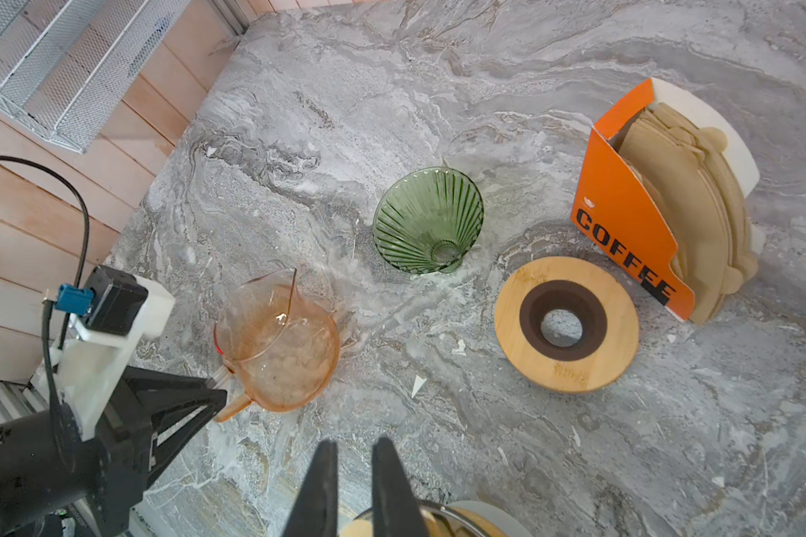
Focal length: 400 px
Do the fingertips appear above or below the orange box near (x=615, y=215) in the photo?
below
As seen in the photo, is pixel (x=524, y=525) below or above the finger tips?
below
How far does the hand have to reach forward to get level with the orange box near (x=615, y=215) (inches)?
8.0 inches
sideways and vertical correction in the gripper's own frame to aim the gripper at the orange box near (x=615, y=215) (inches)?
7.8 inches to the right / 1.3 inches down
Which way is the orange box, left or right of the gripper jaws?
right
